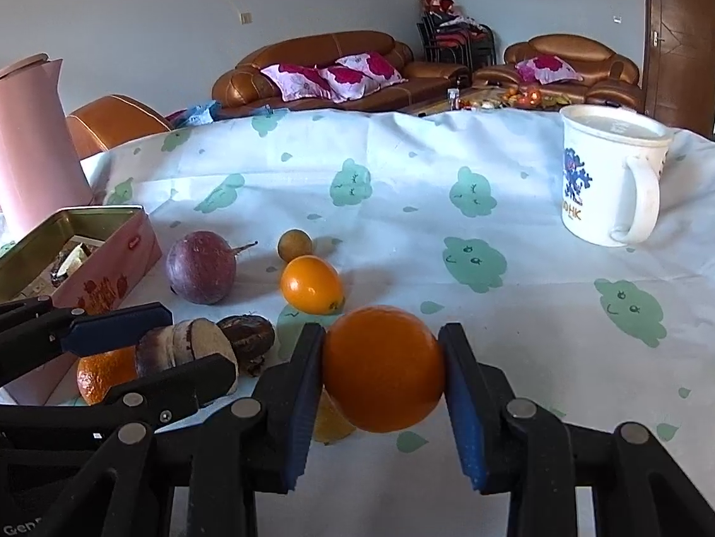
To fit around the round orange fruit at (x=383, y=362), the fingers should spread 3.4 centimetres.
